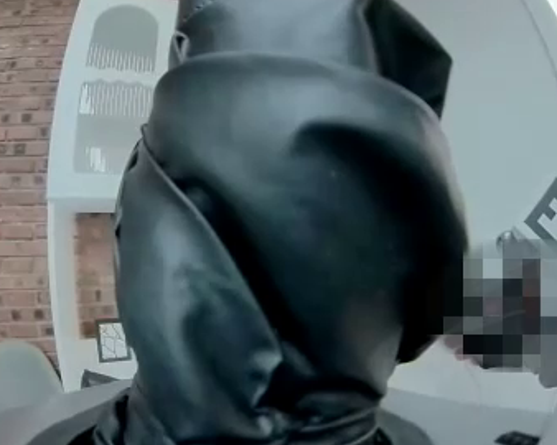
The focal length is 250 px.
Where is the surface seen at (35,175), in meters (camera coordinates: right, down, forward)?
(-0.793, -0.192, 0.590)

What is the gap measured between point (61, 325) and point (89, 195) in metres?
0.33

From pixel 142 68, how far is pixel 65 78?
19.8cm

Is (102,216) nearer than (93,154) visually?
No

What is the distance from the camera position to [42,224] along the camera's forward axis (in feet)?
1.95

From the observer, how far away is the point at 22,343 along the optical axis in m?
0.49

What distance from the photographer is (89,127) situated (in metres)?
0.47

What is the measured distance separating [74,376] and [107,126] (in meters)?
0.67

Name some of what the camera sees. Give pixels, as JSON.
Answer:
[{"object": "black umbrella", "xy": [282, 252]}]

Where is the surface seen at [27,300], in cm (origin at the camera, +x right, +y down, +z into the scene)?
(-82.4, 24.2, 53.5)

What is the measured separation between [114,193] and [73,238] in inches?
14.21

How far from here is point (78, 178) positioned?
445 mm

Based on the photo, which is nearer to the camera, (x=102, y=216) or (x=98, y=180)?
(x=98, y=180)

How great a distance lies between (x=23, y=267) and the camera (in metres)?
0.54

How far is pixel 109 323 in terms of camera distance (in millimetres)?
625

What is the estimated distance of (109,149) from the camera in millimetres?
493

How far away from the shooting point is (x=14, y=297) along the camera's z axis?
50.8cm
